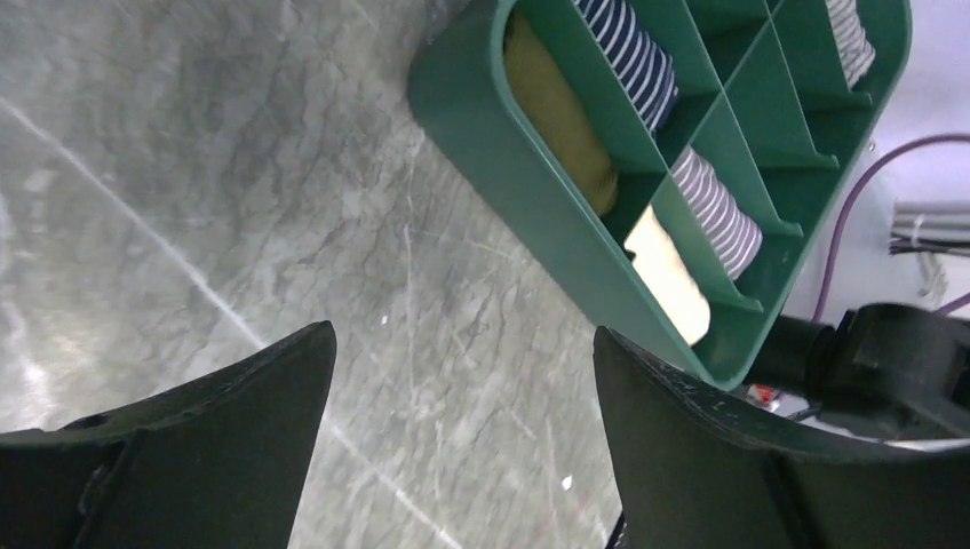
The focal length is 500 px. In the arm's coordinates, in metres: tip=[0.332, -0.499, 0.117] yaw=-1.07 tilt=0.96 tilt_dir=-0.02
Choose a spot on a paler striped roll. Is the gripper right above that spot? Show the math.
Paler striped roll: pixel (732, 231)
Spot straight below the gripper: (351, 297)
Error right in the picture: about 0.205 m
Error up in the picture: about 0.033 m
Picture right, in the arm's axes = (cos(yaw), sin(yaw)) = (cos(-1.07), sin(-1.07)) = (0.480, -0.877)
Picture up, in the arm's axes = (-sin(yaw), cos(yaw)) = (0.877, 0.480)
Move = error right * picture right + error up * picture up = 0.205 * (0.480, -0.877) + 0.033 * (0.877, 0.480) = (0.127, -0.164) m
New position = tip + move = (0.332, -0.499) + (0.127, -0.164) = (0.459, -0.663) m
Distance to move = sqrt(0.127^2 + (-0.164)^2) = 0.207 m
Lined up (within 0.02 m)? 0.207 >= 0.02, so no
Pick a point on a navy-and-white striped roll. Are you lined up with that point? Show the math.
Navy-and-white striped roll: pixel (641, 62)
Spot straight below the gripper: (351, 297)
Error right in the picture: about 0.122 m
Error up in the picture: about 0.113 m
Picture right, in the arm's axes = (cos(yaw), sin(yaw)) = (cos(-1.07), sin(-1.07)) = (0.480, -0.877)
Picture up, in the arm's axes = (-sin(yaw), cos(yaw)) = (0.877, 0.480)
Move = error right * picture right + error up * picture up = 0.122 * (0.480, -0.877) + 0.113 * (0.877, 0.480) = (0.158, -0.053) m
New position = tip + move = (0.332, -0.499) + (0.158, -0.053) = (0.490, -0.552) m
Distance to move = sqrt(0.158^2 + (-0.053)^2) = 0.167 m
Lined up (within 0.02 m)? 0.167 >= 0.02, so no
